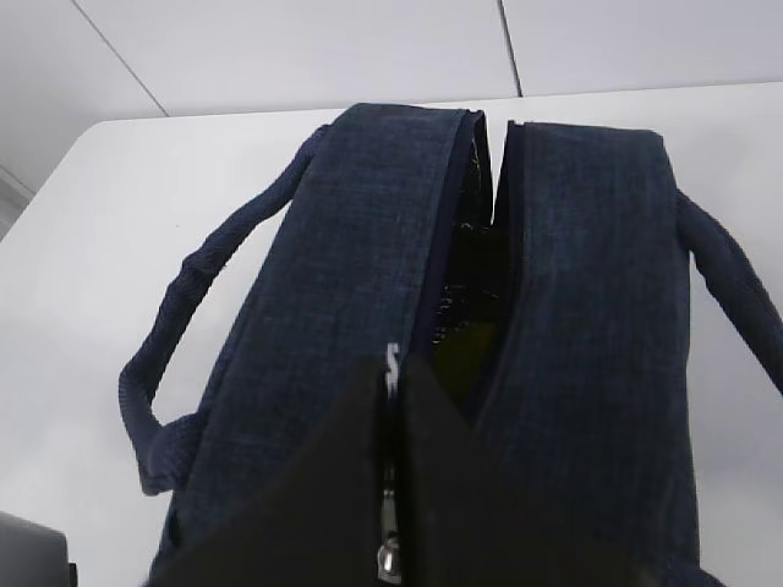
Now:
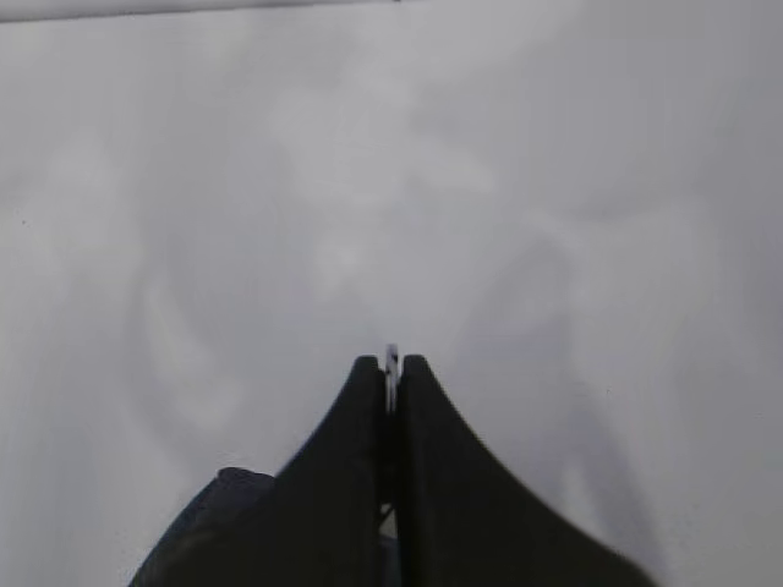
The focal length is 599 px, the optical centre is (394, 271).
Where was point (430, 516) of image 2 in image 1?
on the gripper
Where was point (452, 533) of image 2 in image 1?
on the gripper
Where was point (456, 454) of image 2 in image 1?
on the gripper
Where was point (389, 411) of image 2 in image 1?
on the gripper
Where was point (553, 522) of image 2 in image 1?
on the gripper
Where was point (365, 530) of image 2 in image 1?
on the gripper
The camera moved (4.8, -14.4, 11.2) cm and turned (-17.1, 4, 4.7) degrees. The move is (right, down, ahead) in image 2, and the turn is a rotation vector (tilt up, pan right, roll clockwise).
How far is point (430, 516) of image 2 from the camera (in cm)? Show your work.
Match in image 1: it moves with the camera, so can't triangulate
Depth by eye ≈ 6.8 cm
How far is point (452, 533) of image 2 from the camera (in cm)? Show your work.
Match in image 1: it moves with the camera, so can't triangulate
Depth by eye ≈ 6.4 cm
